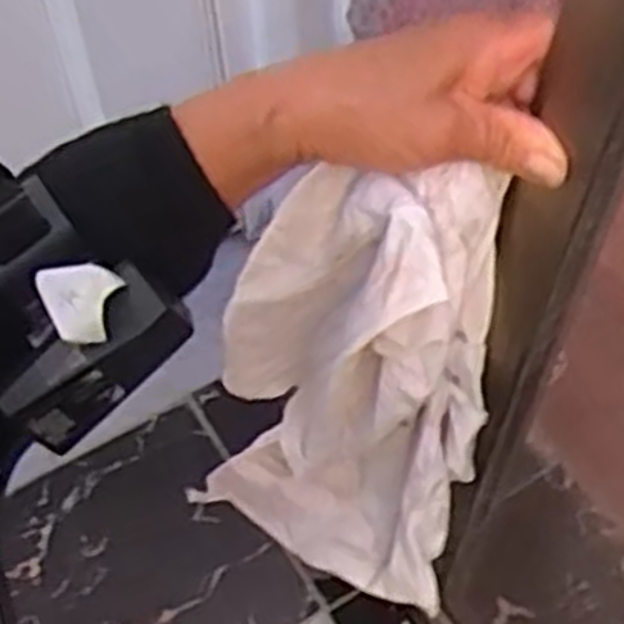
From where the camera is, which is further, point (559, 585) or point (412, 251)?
point (559, 585)

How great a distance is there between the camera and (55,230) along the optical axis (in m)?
0.375

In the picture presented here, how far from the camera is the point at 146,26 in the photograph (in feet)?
2.962

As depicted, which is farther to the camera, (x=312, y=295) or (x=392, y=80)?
(x=312, y=295)

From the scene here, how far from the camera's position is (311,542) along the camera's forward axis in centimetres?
57.0

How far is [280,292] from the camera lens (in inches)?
18.85

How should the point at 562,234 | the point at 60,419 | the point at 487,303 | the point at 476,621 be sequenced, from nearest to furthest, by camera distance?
the point at 60,419, the point at 562,234, the point at 487,303, the point at 476,621

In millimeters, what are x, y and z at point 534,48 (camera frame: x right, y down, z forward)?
(80, -95, 375)

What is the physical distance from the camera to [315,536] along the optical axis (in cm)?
56.4

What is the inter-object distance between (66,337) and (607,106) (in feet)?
0.659

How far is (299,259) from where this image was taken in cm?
46.7

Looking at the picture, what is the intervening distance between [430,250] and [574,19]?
0.308ft

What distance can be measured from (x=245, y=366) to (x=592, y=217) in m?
0.206

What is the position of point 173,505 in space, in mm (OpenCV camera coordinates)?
(-102, 142, 769)

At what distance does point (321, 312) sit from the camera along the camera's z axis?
1.609ft

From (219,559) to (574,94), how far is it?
0.476 m

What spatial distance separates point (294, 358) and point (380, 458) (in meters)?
0.069

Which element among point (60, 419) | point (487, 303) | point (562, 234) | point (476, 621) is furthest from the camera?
point (476, 621)

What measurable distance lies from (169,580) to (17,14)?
0.486 meters

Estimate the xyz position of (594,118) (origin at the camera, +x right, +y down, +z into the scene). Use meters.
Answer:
(0.098, -0.067, 0.364)

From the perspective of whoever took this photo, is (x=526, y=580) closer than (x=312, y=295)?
No

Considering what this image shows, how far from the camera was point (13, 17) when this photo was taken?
887 millimetres

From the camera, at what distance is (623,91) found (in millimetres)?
351
